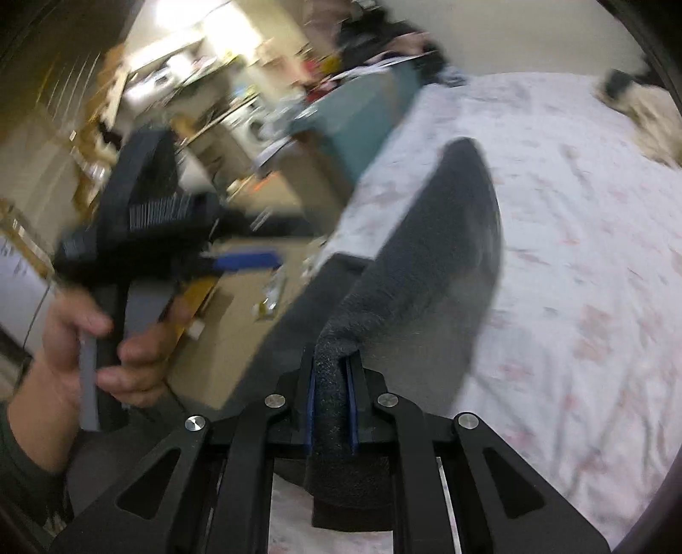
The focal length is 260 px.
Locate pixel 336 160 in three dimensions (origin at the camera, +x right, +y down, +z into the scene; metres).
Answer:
(0.012, -0.242, 0.477)

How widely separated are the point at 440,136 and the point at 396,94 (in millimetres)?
282

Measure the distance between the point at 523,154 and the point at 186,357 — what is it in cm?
161.9

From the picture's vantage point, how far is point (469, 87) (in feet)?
2.44

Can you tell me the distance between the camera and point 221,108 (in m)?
2.22

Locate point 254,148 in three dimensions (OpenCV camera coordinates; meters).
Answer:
(-0.811, -1.432, 2.446)

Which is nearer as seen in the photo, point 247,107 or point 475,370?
point 475,370

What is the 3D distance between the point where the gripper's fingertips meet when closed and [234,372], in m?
1.05

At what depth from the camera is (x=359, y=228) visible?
459mm

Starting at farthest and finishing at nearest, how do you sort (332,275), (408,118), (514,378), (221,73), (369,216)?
(221,73), (408,118), (369,216), (332,275), (514,378)

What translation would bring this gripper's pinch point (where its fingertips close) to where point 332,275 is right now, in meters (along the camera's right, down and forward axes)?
(0.002, -0.048, 0.232)

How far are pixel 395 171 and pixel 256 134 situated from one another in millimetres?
2543

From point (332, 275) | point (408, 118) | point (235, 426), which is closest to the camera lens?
point (235, 426)

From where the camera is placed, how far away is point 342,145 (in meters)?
0.47

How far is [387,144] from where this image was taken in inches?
22.71

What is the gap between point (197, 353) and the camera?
122.4 centimetres

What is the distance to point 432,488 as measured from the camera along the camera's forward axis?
0.140 feet

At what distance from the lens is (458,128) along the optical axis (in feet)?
1.76

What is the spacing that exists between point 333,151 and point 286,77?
2.81 m

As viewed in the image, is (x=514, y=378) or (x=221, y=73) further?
(x=221, y=73)

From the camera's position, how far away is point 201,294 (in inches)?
53.81

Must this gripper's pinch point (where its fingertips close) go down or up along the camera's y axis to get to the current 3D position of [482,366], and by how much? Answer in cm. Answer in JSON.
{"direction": "down", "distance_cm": 5.4}

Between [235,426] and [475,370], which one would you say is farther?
[475,370]

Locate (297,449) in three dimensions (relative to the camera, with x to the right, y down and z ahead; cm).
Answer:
(-1.0, 4.8, 6.4)

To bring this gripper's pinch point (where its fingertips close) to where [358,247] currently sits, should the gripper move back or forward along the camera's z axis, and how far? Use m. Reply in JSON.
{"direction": "forward", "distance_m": 0.303}

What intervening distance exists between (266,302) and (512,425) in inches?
44.40

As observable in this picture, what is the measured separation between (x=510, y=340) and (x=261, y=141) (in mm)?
2915
